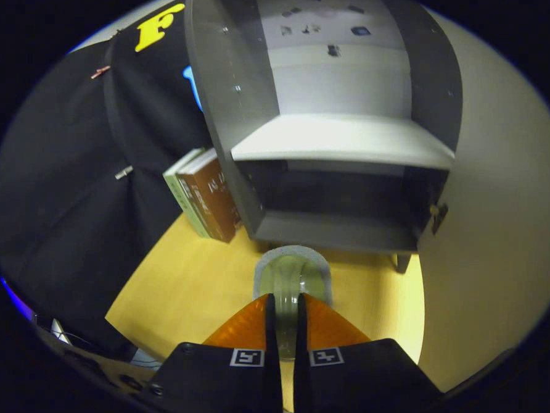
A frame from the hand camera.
Operator: Need the closer of the light wooden table at x=183, y=293 and point x=426, y=176 to the camera.
[a] point x=426, y=176
[b] the light wooden table at x=183, y=293
Robot: a
Operator: Need the closer of the grey cabinet at x=343, y=231 and point x=151, y=260 to the camera.
[a] point x=151, y=260
[b] the grey cabinet at x=343, y=231
Robot: b
Operator: Need the closer of point x=160, y=244 and point x=283, y=141 to the camera.
[a] point x=160, y=244
[b] point x=283, y=141
Robot: b
Operator: Need the closer of point x=402, y=252 and point x=234, y=209 to the camera.
[a] point x=234, y=209
[b] point x=402, y=252
Robot: b
Operator: Depth of point x=197, y=195 from the viewer?
[a] 17.8 inches
[b] 10.1 inches
[c] 55.2 inches
[d] 31.4 inches
Robot: a
